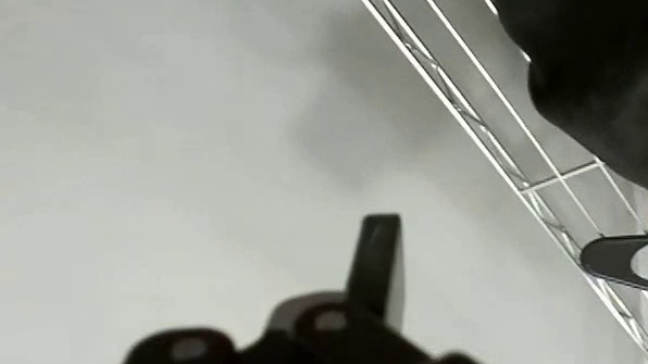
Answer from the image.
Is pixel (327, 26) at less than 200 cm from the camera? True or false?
true
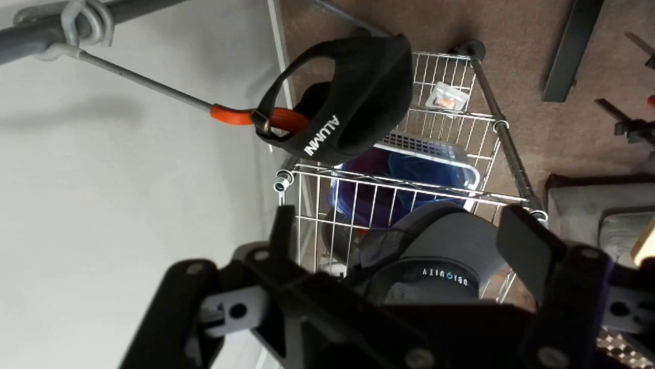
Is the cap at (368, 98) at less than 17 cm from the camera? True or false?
false
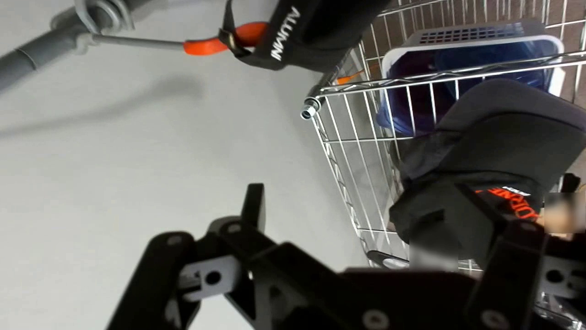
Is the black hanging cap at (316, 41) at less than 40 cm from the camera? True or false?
true
